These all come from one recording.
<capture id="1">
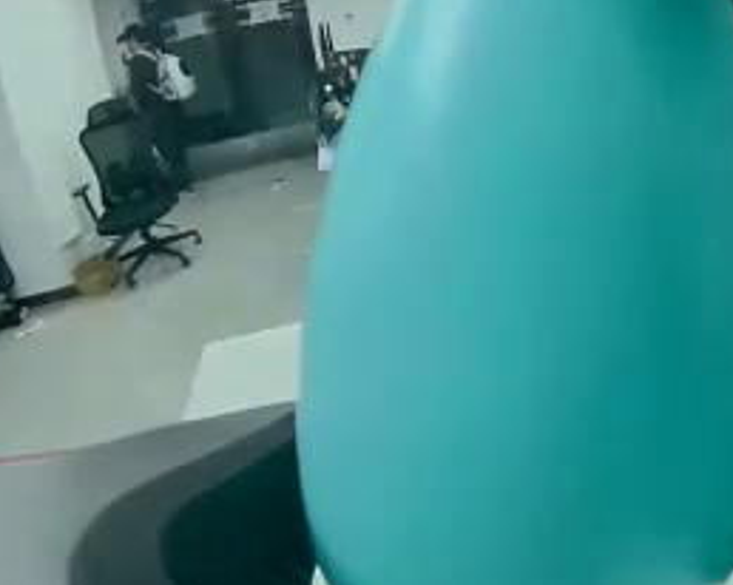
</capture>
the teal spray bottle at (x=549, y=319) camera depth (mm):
75
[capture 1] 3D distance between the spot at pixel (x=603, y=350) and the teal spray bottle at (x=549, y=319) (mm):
12
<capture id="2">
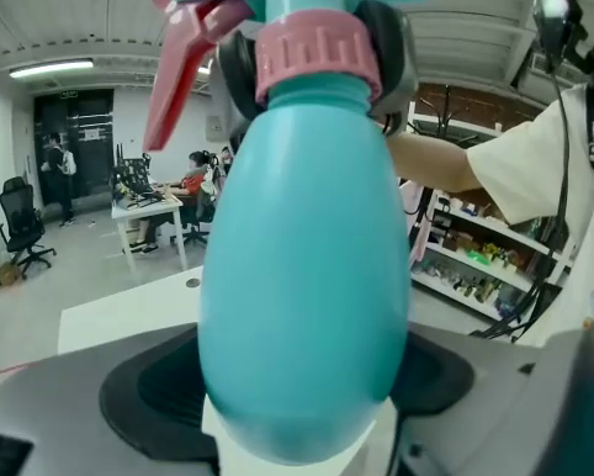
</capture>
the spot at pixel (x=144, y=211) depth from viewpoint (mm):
1263
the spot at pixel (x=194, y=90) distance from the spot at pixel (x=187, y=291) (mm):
4894
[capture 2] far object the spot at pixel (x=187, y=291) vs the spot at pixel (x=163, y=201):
spot at pixel (x=163, y=201)
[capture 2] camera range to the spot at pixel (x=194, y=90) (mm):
3267
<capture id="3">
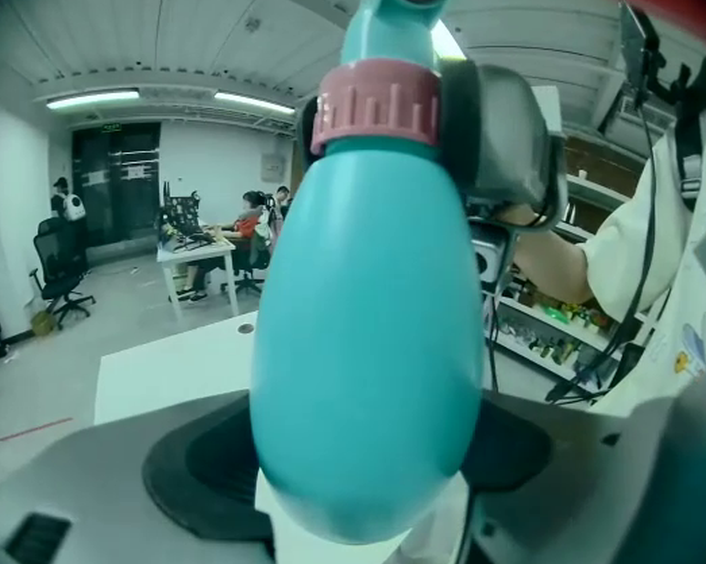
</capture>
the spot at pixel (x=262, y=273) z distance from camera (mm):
2961
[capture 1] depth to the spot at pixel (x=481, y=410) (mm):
84
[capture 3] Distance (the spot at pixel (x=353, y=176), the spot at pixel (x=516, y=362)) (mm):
2637
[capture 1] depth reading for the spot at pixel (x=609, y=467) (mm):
78
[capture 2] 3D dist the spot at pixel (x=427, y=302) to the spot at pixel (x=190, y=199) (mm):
2939
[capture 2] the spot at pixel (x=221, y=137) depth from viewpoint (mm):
4446
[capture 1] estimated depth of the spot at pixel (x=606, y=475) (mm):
80
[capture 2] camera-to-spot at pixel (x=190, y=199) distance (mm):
1884
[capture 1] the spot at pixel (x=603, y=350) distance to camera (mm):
72
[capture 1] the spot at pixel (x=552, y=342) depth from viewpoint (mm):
75
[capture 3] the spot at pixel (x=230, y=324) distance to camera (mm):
664
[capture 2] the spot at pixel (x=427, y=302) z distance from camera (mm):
1854
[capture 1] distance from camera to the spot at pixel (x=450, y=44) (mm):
88
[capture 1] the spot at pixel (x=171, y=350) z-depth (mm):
2299
